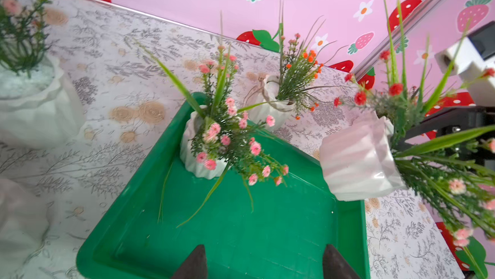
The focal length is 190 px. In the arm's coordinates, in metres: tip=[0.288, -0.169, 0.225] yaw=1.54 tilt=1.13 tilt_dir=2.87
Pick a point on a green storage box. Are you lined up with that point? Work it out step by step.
Green storage box: pixel (265, 246)
Going straight down, the gripper lands at: (195, 271)
Error right in the picture: about 0.100 m
Error up in the picture: about 0.033 m
Picture right, in the arm's axes = (cos(yaw), sin(yaw)) = (cos(1.54), sin(1.54)) = (0.031, 1.000)
Picture up, in the arm's axes = (-sin(yaw), cos(yaw)) = (-1.000, 0.031)
Move = error right * picture right + error up * picture up = 0.100 * (0.031, 1.000) + 0.033 * (-1.000, 0.031) = (-0.030, 0.101) m
Goal = tip + move = (0.288, -0.169) + (-0.030, 0.101) = (0.258, -0.068) m
Length of the move = sqrt((-0.030)^2 + 0.101^2) = 0.105 m
Lined up (within 0.02 m)? 0.105 >= 0.02, so no
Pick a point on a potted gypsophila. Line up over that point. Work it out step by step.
Potted gypsophila: pixel (42, 117)
Going straight down, the gripper lands at: (195, 271)
Error right in the picture: about -0.194 m
Error up in the picture: about 0.126 m
Picture right, in the arm's axes = (cos(yaw), sin(yaw)) = (cos(1.54), sin(1.54)) = (0.031, 1.000)
Picture up, in the arm's axes = (-sin(yaw), cos(yaw)) = (-1.000, 0.031)
Move = error right * picture right + error up * picture up = -0.194 * (0.031, 1.000) + 0.126 * (-1.000, 0.031) = (-0.132, -0.190) m
Goal = tip + move = (0.288, -0.169) + (-0.132, -0.190) = (0.156, -0.359) m
Length of the move = sqrt((-0.132)^2 + (-0.190)^2) = 0.231 m
Lined up already (within 0.02 m)? 0.231 >= 0.02, so no
